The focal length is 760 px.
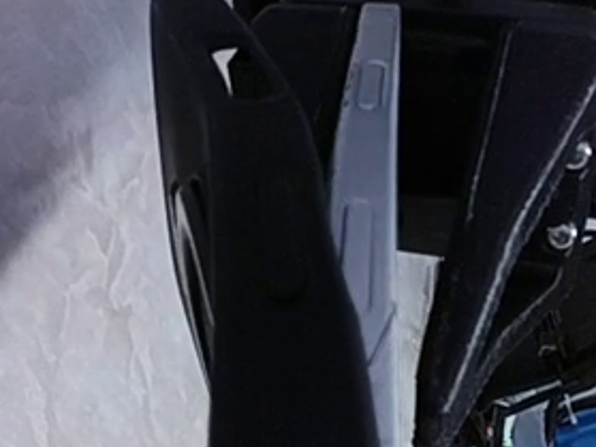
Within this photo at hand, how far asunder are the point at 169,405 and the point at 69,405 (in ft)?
0.145

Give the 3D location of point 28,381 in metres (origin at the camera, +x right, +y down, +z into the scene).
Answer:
(-0.066, 0.040, 0.177)

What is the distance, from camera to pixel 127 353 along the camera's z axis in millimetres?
215

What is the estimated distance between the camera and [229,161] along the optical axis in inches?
3.19

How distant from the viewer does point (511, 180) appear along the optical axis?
0.120 m

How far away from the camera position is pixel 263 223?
0.238 feet

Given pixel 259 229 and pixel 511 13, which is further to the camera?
pixel 511 13

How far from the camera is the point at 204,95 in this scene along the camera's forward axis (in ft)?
0.315

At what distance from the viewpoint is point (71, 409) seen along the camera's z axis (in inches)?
7.32

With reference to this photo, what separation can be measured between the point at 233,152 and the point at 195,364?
0.175m

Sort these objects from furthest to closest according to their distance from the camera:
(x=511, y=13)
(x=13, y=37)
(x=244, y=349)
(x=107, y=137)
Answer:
(x=107, y=137) → (x=13, y=37) → (x=511, y=13) → (x=244, y=349)

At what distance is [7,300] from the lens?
7.05 inches

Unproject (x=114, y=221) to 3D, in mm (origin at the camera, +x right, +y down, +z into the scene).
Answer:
(-57, 0, 232)

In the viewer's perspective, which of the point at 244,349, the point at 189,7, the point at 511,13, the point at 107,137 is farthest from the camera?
the point at 107,137

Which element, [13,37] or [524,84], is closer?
[524,84]

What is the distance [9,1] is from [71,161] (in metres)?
0.055

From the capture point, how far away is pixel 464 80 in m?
0.142

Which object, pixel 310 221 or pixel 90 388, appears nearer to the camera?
pixel 310 221

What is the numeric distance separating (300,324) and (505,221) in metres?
0.063

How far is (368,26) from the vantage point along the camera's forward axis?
5.10 inches

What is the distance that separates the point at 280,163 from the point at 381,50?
0.162 feet

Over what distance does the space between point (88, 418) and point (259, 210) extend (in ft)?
0.453

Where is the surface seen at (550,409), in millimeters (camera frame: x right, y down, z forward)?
(268, 201, 762)
